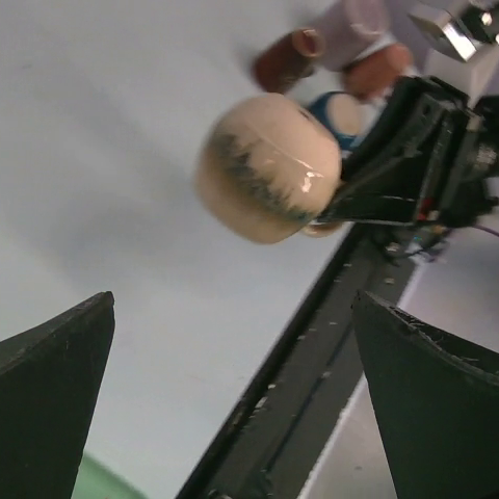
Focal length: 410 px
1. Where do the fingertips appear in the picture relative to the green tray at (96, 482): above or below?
In the picture, the fingertips are above the green tray at (96, 482).
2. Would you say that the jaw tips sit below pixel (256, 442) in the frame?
No.
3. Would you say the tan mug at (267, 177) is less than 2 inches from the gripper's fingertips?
no
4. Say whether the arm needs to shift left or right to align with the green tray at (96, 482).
Left, no doubt.
